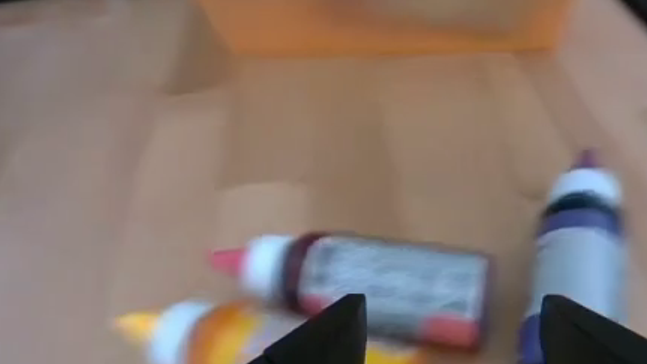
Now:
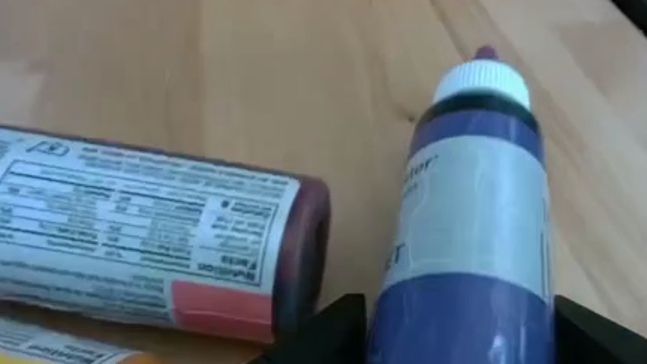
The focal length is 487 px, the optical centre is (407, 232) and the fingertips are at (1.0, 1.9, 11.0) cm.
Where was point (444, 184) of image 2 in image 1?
[555, 261]
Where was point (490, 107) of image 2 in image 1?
[586, 206]
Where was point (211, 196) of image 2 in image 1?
[439, 270]
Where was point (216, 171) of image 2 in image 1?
[440, 256]
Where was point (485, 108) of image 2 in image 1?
[583, 207]
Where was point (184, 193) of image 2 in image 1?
[426, 269]
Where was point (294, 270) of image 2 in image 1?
[482, 307]
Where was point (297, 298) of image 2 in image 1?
[484, 322]
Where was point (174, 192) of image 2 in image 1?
[421, 269]
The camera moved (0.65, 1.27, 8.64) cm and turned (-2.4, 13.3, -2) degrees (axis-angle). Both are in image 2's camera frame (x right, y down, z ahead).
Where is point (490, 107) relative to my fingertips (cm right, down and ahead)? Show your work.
Match in image 1: (586, 206)
Lens distortion: small
Corrected for the turn = (586, 206) rotated by (2.4, -13.3, 2) degrees = (467, 191)
Disparity in y = 191 − 107 = 84 px
Pixels from centre = 191 − 232 = -41 px
Depth = (focal length × move down − pixels from centre × move ahead) ÷ disparity = (487 × 1.27 − (-41) × 8.64) ÷ 84 = (618.49 − (-354.24)) ÷ 84 = 972.73 ÷ 84 = 11.6 cm
Right of the camera = (x − centre x) × depth ÷ focal length = (490 − 407) × 11.6 ÷ 487 = 2.0 cm
Down from the camera = (y − centre y) × depth ÷ focal length = (107 − 232) × 11.6 ÷ 487 = -3.0 cm
Offset = (right, down, depth) − fingertips = (2.0, -3.0, 11.6) − (1.0, 1.9, 11.0) = (1.0, -4.9, 0.6) cm
If I closed now, would that point be between the fingertips? no
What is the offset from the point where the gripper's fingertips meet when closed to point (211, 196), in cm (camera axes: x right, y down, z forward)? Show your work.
Match in image 1: (439, 270)
Lens distortion: small
Corrected for the turn = (439, 270) rotated by (2.4, -13.3, 2) degrees = (324, 249)
Disparity in x = 324 − 211 = 113 px
Pixels from centre = 324 − 407 = -83 px
Depth = (focal length × move right − pixels from centre × move ahead) ÷ disparity = (487 × 0.65 − (-83) × 8.64) ÷ 113 = (316.55 − (-717.12)) ÷ 113 = 1033.67 ÷ 113 = 9.1 cm
Right of the camera = (x − centre x) × depth ÷ focal length = (211 − 407) × 9.1 ÷ 487 = -3.7 cm
Down from the camera = (y − centre y) × depth ÷ focal length = (196 − 232) × 9.1 ÷ 487 = -0.7 cm
Offset = (right, down, depth) − fingertips = (-3.7, -0.7, 9.1) − (1.0, 1.9, 11.0) = (-4.7, -2.6, -1.9) cm
If I closed now, would that point be between the fingertips? no
